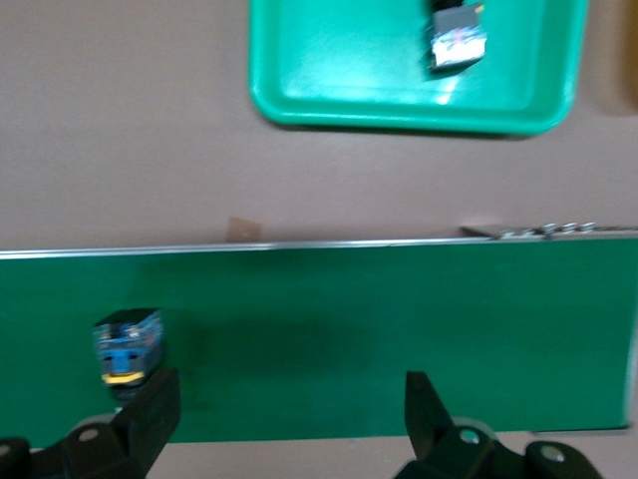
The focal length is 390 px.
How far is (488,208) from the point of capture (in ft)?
1.100

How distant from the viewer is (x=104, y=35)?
12.16 inches

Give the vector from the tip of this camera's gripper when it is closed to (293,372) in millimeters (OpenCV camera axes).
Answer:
(-10, 37, 119)

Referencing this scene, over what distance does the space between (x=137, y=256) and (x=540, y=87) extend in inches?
13.39

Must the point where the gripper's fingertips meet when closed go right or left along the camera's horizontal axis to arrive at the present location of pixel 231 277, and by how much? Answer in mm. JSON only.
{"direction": "left", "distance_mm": 52}

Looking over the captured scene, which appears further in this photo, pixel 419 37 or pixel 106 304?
pixel 419 37

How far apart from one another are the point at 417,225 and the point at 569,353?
0.151m

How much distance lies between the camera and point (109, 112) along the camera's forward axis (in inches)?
12.56

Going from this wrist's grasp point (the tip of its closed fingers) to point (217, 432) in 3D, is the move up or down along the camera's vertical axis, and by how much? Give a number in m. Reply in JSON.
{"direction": "down", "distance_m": 0.085}

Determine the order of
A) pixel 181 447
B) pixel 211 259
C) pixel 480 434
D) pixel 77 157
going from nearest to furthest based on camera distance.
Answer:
pixel 480 434
pixel 211 259
pixel 77 157
pixel 181 447

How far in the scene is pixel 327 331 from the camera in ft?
0.911

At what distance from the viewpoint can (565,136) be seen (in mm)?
326

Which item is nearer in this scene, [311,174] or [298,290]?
[298,290]

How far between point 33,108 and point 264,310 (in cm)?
26.0

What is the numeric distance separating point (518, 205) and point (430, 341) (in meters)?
0.150

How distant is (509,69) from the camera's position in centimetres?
31.7

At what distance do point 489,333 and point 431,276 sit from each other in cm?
6.3

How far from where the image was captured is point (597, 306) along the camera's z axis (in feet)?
0.919

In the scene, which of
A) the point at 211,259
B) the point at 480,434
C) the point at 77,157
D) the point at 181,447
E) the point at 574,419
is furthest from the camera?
the point at 181,447

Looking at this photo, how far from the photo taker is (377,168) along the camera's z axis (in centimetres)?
32.9

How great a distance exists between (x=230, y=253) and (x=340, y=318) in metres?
0.090

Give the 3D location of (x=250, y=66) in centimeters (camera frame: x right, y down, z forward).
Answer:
(-5.4, -13.3, 29.2)

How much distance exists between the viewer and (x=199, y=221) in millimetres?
335

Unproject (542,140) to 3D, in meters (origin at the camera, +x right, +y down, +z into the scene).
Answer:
(0.189, -0.086, 0.326)

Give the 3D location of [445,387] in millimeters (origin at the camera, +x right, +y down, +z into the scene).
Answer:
(92, 110, 287)

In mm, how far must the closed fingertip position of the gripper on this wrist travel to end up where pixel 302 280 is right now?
112
